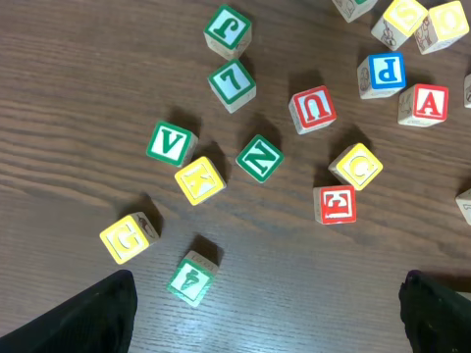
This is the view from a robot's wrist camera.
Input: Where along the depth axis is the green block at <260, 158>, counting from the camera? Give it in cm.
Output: around 26.1cm
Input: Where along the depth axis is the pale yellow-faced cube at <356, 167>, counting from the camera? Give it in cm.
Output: around 26.4cm
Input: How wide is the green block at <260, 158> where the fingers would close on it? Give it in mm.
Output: around 30mm
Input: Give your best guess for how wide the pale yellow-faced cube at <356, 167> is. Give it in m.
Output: around 0.033m
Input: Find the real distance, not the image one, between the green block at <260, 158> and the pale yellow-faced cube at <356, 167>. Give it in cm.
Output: around 8.0cm
